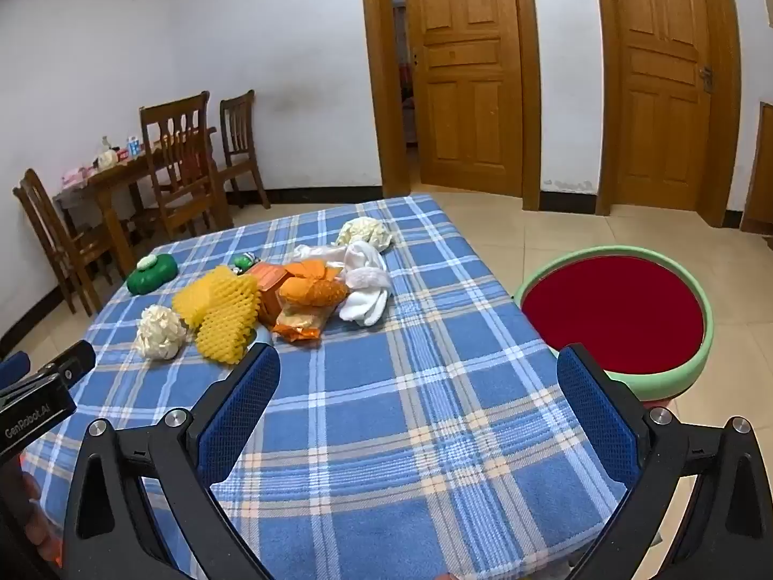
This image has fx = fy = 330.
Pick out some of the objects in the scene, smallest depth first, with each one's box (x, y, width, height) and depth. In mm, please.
1. green plastic object: [513, 245, 201, 157]; 208 mm
2. yellow sponge: [196, 269, 64, 96]; 245 mm
3. orange cloth: [278, 259, 70, 48]; 272 mm
4. yellow sponge: [172, 265, 63, 65]; 277 mm
5. green plastic object: [126, 254, 53, 41]; 364 mm
6. green plastic object: [231, 252, 29, 22]; 387 mm
7. red door mat: [522, 255, 182, 119]; 408 mm
8. wooden chair: [140, 91, 92, 150]; 1278 mm
9. wooden chair: [220, 90, 50, 119]; 2054 mm

